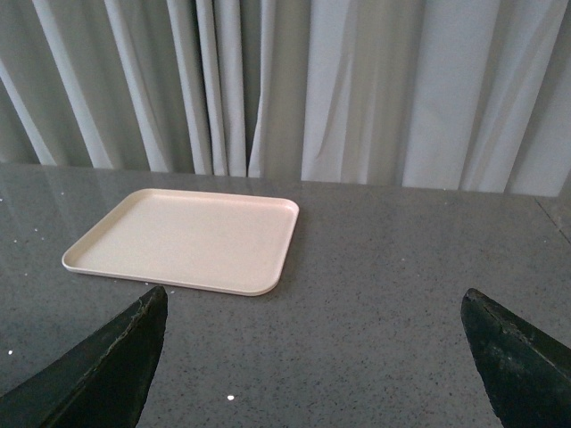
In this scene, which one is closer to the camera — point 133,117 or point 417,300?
point 417,300

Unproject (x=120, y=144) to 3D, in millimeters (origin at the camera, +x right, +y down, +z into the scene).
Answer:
(-354, -158, 758)

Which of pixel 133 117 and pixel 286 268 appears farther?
pixel 133 117

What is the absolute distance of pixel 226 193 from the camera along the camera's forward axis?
2.202 feet

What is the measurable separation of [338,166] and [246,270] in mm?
284

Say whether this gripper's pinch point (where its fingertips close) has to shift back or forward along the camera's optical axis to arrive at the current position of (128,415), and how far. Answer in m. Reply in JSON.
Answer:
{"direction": "back", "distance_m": 0.021}

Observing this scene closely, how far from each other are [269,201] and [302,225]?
8.4 cm

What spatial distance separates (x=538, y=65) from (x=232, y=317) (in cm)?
53.8

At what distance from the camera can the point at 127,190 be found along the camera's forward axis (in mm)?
694

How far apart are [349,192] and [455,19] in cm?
31.3

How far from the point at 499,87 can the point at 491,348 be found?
0.567 metres

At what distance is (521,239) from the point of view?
1.733ft

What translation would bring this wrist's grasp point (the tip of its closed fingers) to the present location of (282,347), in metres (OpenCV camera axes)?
(-0.011, 0.113, 0.273)

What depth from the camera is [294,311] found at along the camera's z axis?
0.416 meters

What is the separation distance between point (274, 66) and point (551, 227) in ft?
1.684

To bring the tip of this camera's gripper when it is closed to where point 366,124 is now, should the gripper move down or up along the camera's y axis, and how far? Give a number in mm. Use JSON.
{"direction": "up", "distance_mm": 182}

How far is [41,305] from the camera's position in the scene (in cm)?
43.2

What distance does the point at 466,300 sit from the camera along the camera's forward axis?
99 millimetres

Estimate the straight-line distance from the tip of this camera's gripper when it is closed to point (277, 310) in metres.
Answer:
0.329

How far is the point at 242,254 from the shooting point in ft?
1.666

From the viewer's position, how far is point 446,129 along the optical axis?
22.63 inches

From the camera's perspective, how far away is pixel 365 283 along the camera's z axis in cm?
45.3

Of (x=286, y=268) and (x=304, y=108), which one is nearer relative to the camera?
(x=286, y=268)

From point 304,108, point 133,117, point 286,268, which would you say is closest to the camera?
point 286,268

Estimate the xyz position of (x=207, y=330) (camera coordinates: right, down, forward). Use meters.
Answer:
(-0.087, 0.125, 0.394)

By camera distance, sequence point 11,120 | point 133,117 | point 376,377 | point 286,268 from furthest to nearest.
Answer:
1. point 11,120
2. point 133,117
3. point 286,268
4. point 376,377

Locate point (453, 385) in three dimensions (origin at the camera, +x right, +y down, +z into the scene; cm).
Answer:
(15.8, 15.8, 33.1)
